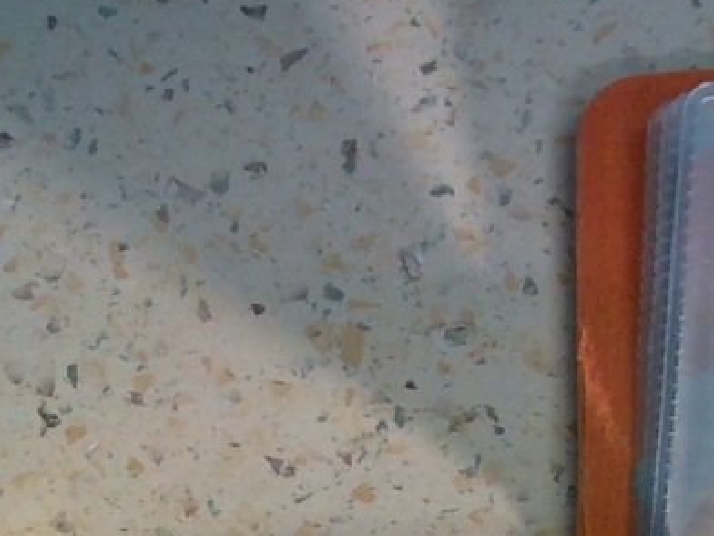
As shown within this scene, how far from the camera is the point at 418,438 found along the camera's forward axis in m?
0.09

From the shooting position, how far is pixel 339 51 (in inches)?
3.68

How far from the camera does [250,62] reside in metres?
0.09

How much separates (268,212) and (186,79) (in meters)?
0.02

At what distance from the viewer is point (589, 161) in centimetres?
9.5

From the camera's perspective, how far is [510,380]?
0.10m

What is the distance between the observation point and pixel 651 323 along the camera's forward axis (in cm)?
9.4

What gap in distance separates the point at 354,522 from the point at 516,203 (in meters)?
0.05

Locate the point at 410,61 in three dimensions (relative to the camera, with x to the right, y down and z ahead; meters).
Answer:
(0.007, -0.026, 0.094)

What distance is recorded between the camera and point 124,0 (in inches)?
3.59

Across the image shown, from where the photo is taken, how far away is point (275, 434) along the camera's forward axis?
0.09 meters

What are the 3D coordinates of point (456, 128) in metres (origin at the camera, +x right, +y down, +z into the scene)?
(0.013, -0.018, 0.095)

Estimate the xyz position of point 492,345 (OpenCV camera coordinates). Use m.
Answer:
(0.018, 0.010, 0.095)

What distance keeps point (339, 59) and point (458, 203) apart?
24mm

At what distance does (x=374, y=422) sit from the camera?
0.09m

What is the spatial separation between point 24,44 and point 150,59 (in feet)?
0.05

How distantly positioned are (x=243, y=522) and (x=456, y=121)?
0.06 meters

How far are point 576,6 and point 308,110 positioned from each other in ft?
0.12
